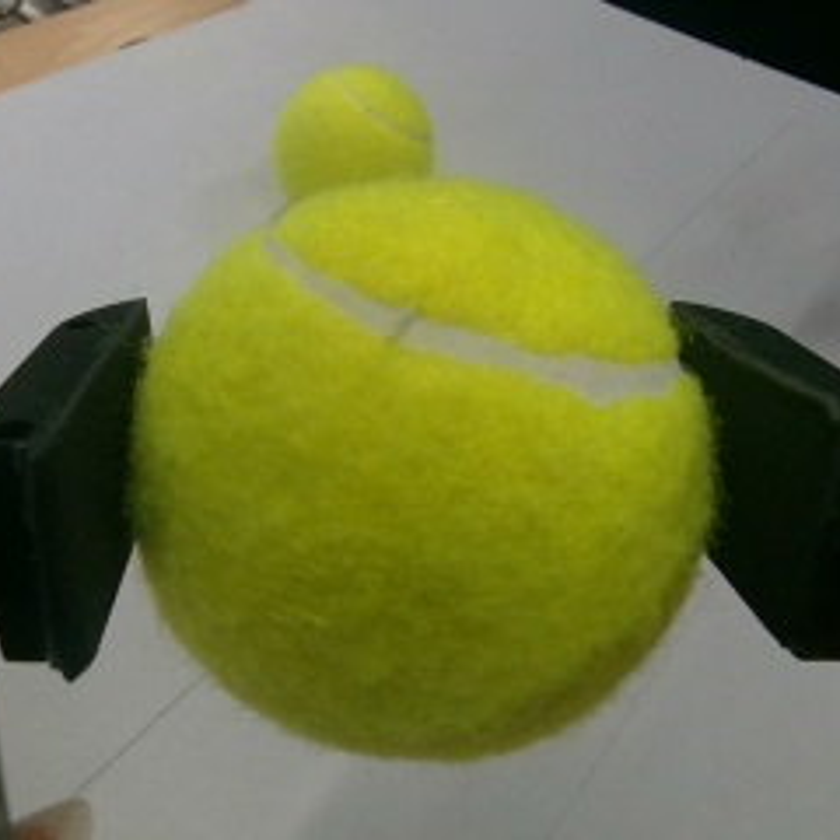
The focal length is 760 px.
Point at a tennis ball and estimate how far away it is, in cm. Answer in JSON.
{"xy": [421, 491], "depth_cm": 5.7}
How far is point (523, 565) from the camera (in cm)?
5.8
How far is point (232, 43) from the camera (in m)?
0.438
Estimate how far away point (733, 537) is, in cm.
8.9
